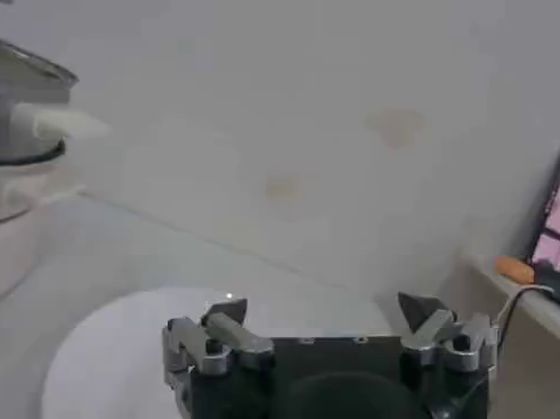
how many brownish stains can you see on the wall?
two stains
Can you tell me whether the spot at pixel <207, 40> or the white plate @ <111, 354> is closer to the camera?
white plate @ <111, 354>
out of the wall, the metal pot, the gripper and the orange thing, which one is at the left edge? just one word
pot
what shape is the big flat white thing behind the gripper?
round, like a disc
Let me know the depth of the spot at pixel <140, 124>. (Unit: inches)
25.4
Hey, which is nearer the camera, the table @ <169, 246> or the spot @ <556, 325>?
spot @ <556, 325>
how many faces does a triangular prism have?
five faces
